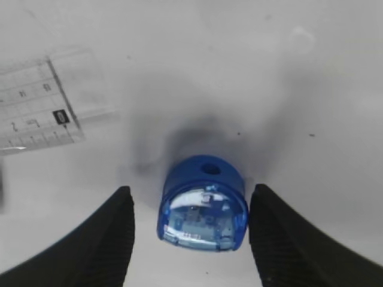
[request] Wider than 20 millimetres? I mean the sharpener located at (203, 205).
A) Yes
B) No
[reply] A
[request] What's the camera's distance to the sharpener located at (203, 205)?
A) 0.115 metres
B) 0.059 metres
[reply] A
